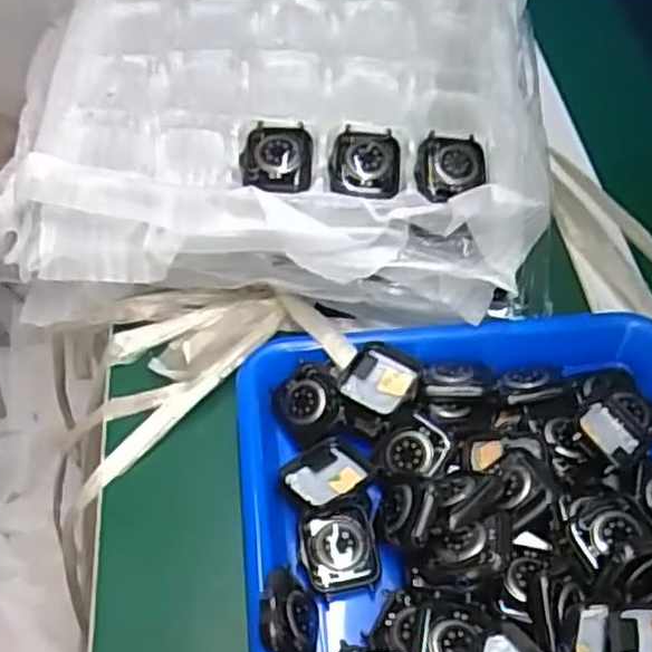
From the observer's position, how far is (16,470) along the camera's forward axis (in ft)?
3.869

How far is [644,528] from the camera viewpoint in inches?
13.56

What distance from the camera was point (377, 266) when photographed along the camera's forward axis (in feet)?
1.402

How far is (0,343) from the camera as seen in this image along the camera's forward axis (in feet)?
4.656

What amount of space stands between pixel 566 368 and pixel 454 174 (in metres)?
0.126

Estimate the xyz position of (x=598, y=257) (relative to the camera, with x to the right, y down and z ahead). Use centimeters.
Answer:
(17.4, -3.8, 50.7)

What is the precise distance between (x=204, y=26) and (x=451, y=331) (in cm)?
24.9

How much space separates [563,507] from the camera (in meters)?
0.365

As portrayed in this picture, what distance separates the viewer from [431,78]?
48.9 centimetres

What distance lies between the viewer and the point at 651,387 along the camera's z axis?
16.91 inches

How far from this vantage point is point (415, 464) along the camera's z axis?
38.4 centimetres

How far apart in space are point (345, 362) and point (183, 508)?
0.430 feet

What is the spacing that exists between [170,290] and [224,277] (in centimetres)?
3.9

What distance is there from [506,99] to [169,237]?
20.9 centimetres

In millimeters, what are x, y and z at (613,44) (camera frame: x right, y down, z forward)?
(306, -287, 893)

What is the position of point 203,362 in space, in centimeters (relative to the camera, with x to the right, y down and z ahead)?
(-7.1, 2.4, 43.9)

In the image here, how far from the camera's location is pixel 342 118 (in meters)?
0.460

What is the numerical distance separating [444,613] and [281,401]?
15.3 centimetres
